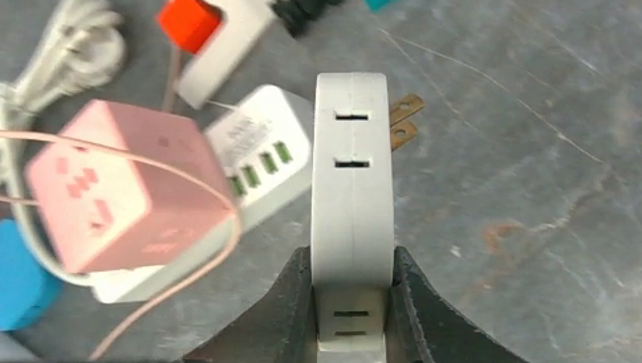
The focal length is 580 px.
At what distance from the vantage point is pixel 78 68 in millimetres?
362

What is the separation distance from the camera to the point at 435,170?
11.16 inches

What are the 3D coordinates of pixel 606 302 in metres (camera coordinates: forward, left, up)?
(0.242, -0.126, -0.053)

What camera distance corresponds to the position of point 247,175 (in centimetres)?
29.6

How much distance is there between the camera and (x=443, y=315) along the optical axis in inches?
3.77

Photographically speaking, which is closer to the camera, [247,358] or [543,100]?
[247,358]

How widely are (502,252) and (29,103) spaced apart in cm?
31.1

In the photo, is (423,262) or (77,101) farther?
(77,101)

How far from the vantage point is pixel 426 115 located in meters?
0.288

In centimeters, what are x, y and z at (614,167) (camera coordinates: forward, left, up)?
(24.6, -13.1, 0.6)

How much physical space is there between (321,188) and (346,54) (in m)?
0.206

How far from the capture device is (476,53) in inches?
11.02

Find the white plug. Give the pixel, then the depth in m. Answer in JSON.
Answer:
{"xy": [350, 159], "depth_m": 0.121}

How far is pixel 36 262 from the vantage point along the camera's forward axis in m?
0.380

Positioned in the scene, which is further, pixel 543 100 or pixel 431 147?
pixel 431 147

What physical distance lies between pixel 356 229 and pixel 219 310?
0.236 m

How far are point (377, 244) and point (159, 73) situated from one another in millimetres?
291

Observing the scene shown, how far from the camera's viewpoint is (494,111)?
0.273 metres
